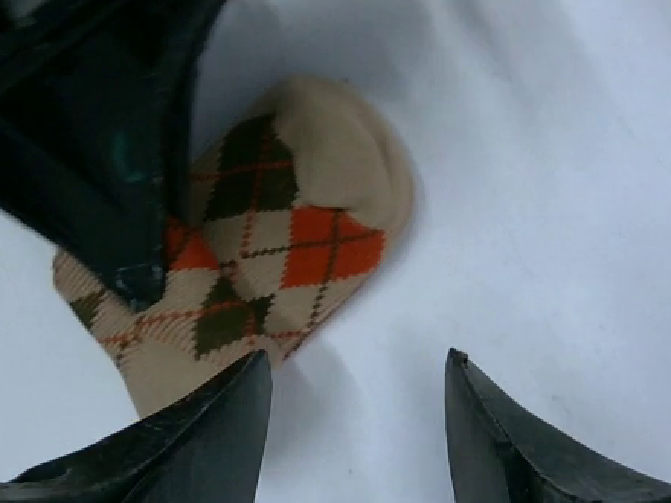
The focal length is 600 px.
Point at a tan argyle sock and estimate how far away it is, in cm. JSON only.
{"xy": [301, 197], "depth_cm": 21.5}
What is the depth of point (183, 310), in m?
0.200
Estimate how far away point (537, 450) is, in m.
0.087
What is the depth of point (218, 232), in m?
0.222
